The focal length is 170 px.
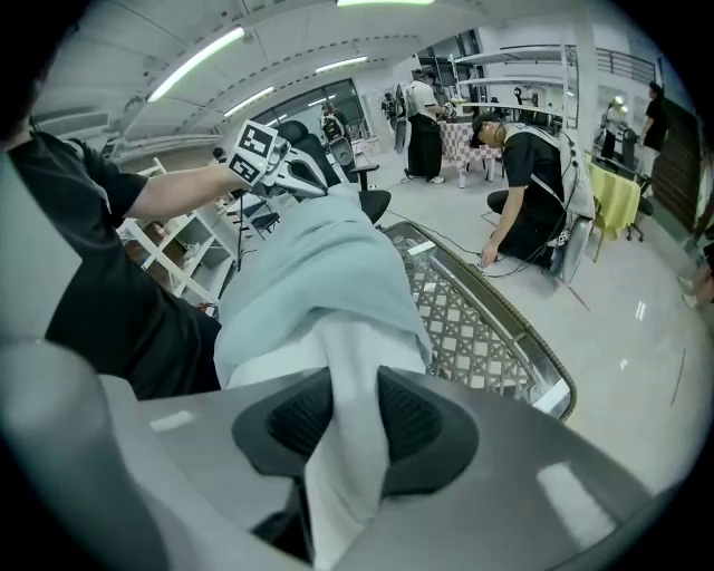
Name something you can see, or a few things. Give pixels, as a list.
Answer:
- white pillow [347,470]

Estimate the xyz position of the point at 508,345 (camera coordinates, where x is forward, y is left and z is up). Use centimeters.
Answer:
(22.9, -27.0, -10.5)

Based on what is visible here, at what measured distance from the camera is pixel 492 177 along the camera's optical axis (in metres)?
1.656

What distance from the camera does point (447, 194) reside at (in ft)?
5.779

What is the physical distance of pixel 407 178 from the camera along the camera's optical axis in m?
2.374

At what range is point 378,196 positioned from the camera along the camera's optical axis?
112.9 cm

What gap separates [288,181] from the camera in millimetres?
271

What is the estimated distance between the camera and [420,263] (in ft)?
1.358

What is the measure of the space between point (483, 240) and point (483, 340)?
1338 millimetres

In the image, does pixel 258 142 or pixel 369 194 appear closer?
pixel 258 142

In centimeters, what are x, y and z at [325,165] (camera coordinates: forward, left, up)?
(111.6, 23.8, 92.4)

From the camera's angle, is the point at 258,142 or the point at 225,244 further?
the point at 225,244

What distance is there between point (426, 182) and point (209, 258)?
3.533 meters

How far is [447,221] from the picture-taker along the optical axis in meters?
1.466

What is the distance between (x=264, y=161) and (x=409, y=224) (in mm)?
429

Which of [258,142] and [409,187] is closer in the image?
[258,142]

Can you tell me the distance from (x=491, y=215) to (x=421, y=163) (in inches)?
53.70

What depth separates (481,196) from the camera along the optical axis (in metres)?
1.549
